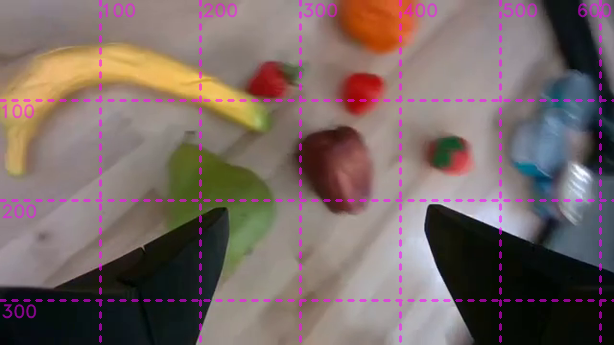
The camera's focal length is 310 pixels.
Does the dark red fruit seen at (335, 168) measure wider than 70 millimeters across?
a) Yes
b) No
b
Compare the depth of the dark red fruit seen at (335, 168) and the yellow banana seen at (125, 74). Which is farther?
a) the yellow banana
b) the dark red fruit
b
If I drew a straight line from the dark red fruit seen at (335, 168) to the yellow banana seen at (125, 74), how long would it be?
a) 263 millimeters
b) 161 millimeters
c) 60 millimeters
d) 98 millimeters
b
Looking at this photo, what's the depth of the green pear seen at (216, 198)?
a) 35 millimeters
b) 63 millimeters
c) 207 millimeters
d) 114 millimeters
c
